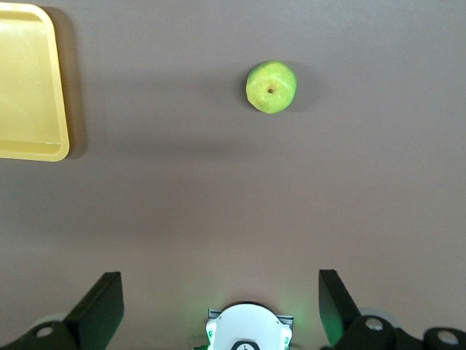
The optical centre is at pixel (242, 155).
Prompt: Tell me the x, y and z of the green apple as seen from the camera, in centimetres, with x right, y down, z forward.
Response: (4.2, -10.8, 48.5)

